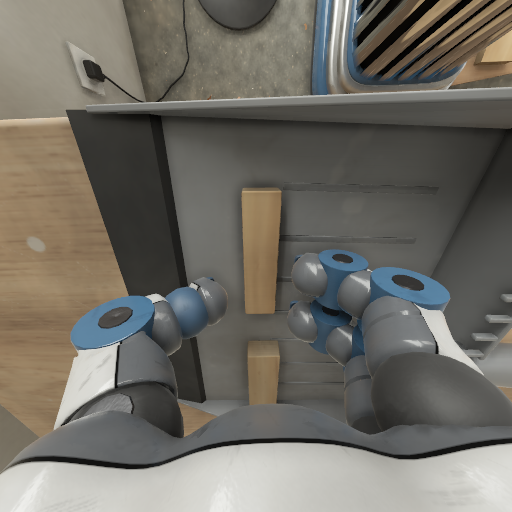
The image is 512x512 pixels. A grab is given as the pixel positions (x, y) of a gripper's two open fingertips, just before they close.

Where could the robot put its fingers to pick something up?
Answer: [[227, 254], [293, 254]]

